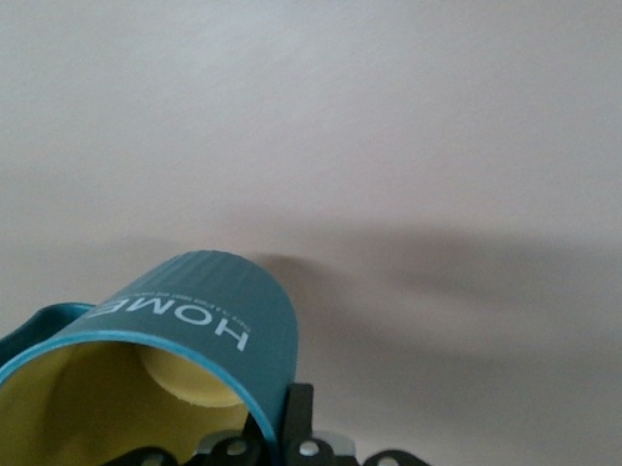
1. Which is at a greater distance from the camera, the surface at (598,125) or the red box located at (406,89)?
I can't spot any red box.
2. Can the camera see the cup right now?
yes
